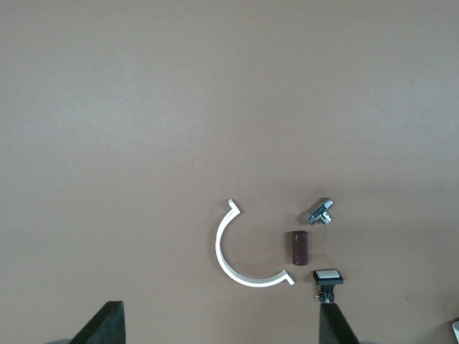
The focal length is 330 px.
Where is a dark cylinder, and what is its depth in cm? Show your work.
Pixel: (300, 237)
Endpoints: (299, 231), (300, 264)
Apparent size = √((300 - 299)² + (264 - 231)²) = 33 px
Physical size ≈ 6.3 cm
Distance from the camera = focal length × physical size / apparent size = 330 × 6.3 / 33 = 63.0 cm
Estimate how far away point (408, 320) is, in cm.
67.6
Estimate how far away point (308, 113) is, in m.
0.604
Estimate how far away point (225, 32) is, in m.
0.577
